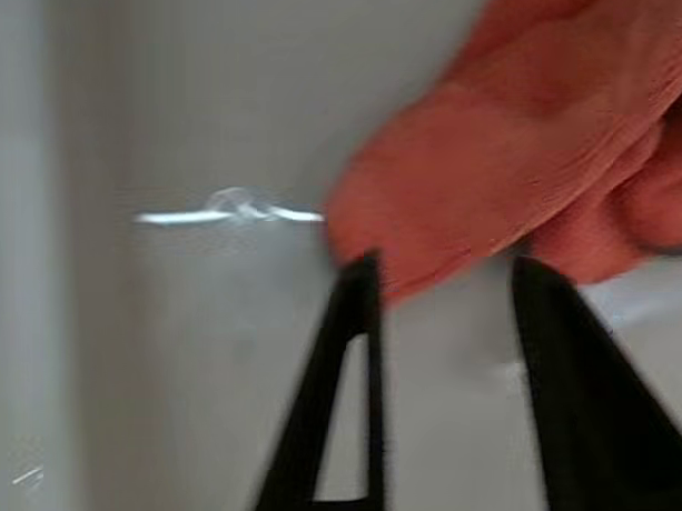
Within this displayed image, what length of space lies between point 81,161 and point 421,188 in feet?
0.307

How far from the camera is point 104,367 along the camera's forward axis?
0.676 feet

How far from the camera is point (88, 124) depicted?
20.5cm

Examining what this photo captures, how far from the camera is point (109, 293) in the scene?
0.677 feet

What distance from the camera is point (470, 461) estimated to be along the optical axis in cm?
20.8

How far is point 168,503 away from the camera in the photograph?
20.7 centimetres

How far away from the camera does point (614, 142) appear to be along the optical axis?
0.172 metres

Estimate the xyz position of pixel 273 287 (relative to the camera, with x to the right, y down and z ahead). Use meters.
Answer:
(-0.019, 0.009, 0.207)

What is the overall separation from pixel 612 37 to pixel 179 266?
0.131m

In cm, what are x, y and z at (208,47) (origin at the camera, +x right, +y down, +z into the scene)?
(-3.6, -5.7, 20.5)

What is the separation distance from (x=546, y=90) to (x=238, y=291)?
0.100 m

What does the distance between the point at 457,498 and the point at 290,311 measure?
0.244 feet

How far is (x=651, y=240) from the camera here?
0.202 m

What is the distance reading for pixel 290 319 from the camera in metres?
0.207

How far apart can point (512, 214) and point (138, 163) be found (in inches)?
4.07

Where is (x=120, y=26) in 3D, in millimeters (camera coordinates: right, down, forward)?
(-59, -62, 205)

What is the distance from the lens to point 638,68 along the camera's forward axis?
172 mm
